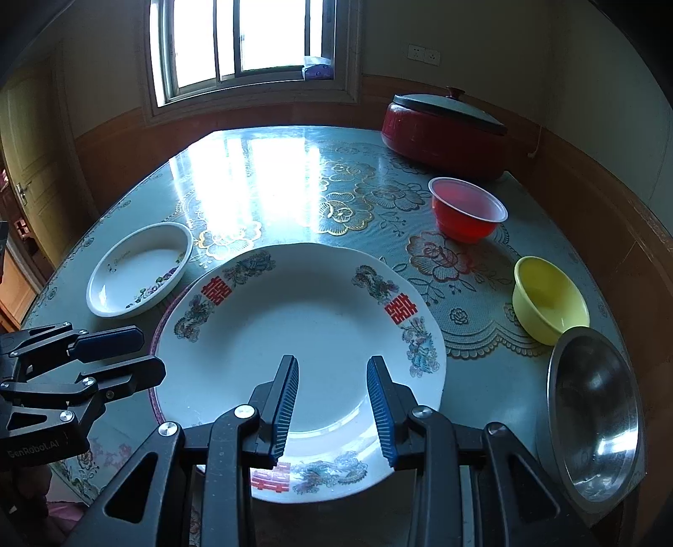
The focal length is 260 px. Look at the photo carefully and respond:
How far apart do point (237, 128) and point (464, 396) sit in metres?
1.63

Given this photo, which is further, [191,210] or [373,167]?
[373,167]

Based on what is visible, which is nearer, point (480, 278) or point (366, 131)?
point (480, 278)

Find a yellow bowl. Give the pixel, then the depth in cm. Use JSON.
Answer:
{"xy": [549, 298], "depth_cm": 23.8}

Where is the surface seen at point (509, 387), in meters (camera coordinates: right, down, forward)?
(0.163, 0.086, 0.184)

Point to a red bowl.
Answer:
(467, 214)

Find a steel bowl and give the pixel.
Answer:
[597, 412]

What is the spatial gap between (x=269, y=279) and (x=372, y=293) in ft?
0.29

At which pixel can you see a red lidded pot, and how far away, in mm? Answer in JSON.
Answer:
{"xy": [446, 130], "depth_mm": 411}

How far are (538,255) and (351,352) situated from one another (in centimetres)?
35.7

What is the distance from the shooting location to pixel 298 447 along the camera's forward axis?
146 mm

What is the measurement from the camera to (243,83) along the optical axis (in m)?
1.06

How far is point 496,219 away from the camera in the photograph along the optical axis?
0.29 meters

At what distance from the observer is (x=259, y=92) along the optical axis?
3.469 feet

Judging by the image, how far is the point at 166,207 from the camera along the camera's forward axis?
1.205 feet

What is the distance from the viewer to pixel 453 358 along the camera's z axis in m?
0.21

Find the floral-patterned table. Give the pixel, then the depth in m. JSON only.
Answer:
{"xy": [274, 189], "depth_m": 0.393}

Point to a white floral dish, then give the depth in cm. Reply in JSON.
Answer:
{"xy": [139, 269], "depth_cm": 25.6}

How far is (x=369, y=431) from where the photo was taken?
0.14 meters

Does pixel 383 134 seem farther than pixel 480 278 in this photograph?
Yes

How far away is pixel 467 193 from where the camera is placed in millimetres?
330

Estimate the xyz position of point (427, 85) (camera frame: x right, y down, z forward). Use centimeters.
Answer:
(49.1, -106.5, 93.4)

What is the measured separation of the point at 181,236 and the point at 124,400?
0.20 m
